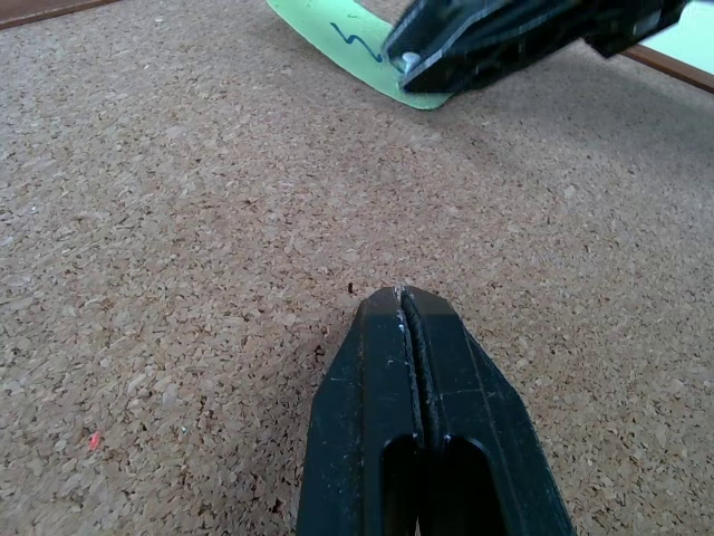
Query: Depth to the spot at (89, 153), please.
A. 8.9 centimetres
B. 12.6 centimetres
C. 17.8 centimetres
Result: B
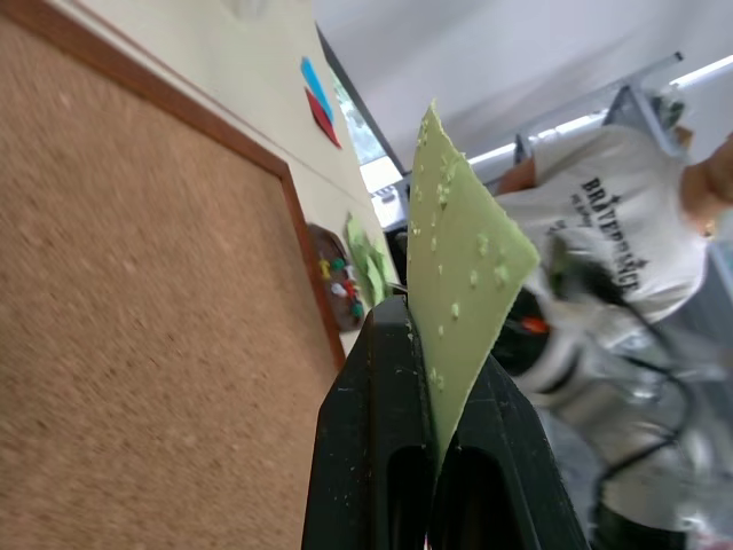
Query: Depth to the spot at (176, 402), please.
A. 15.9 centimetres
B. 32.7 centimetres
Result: A
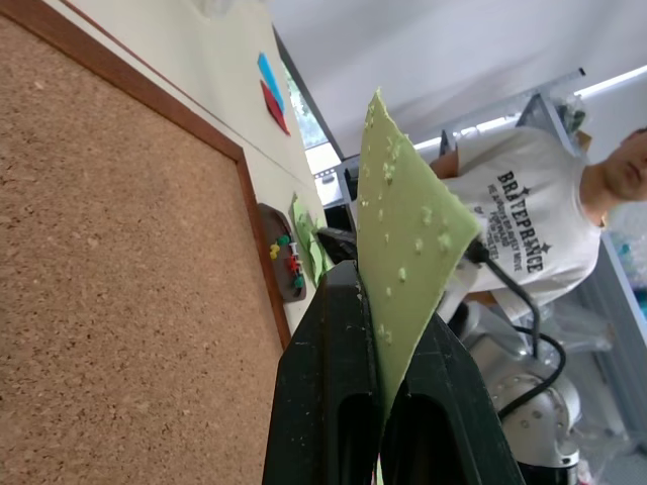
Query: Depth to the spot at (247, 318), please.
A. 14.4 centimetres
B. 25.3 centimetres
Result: B
